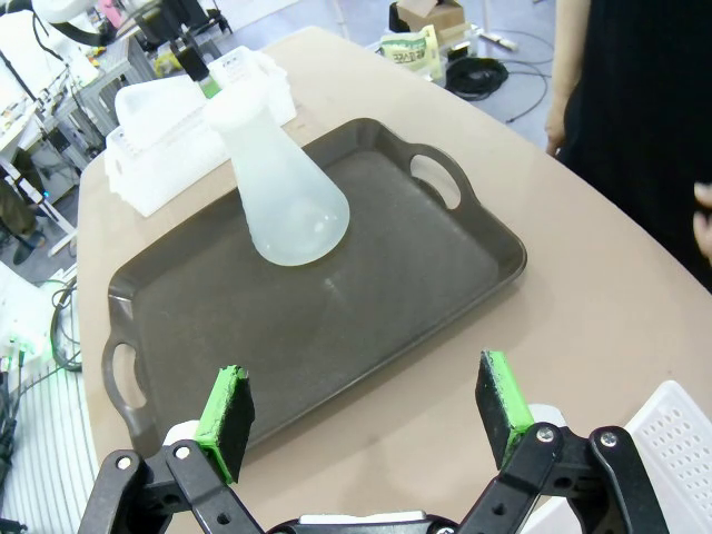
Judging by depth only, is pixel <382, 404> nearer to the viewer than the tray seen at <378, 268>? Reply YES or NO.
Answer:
YES.
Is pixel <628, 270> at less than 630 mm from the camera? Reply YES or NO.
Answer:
YES.
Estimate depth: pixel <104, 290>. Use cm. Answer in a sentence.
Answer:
From the viewpoint of this photo, pixel <104, 290> is 47.2 cm away.
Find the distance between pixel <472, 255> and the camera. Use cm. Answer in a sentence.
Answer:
From the viewpoint of this photo, pixel <472, 255> is 35.4 cm away.
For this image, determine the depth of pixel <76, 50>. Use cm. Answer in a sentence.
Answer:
In this image, the depth of pixel <76, 50> is roughly 160.3 cm.
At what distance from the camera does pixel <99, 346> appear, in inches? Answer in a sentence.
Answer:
The distance between the lens and pixel <99, 346> is 16.6 in.
